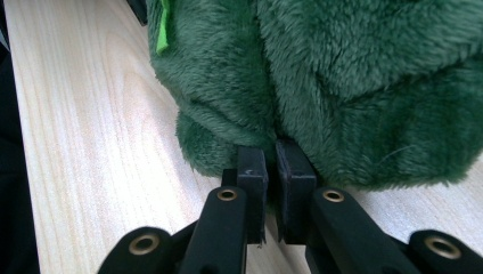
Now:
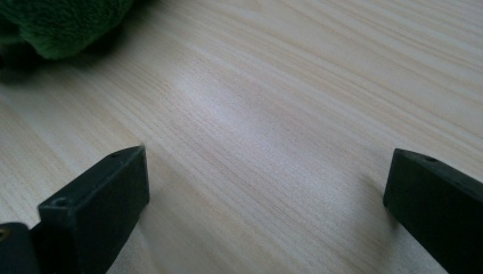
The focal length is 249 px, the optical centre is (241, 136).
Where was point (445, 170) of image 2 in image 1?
on the gripper
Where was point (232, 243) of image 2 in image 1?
out of view
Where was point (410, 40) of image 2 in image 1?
out of view
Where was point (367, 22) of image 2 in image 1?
out of view
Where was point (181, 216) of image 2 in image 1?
out of view
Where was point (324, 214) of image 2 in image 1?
out of view
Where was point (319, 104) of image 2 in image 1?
out of view
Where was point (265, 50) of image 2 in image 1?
out of view
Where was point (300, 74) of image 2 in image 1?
out of view
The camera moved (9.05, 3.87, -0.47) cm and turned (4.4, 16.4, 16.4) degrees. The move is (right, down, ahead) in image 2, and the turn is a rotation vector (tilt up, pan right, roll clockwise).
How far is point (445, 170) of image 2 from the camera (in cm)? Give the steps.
Same point in image 1: it moves with the camera, so can't triangulate
Depth ≈ 6.5 cm
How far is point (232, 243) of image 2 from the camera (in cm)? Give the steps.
Same point in image 1: out of view, so can't triangulate
Depth ≈ 9.2 cm
